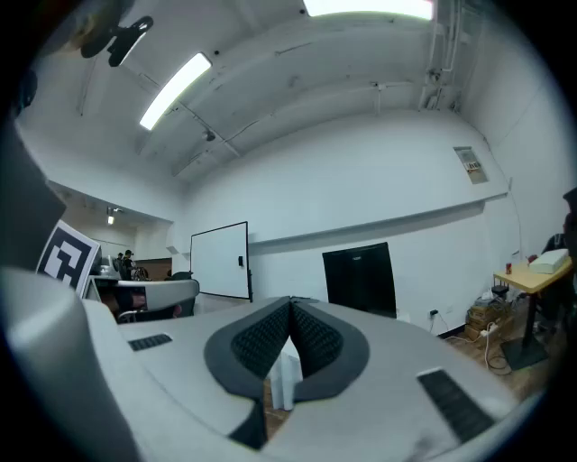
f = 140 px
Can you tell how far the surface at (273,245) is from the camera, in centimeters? 169.3
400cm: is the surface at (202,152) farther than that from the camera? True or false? False.
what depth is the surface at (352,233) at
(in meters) 1.381
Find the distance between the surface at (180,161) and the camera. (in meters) 2.173
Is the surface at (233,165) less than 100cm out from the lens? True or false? False.
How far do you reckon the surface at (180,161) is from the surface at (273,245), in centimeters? 264.2
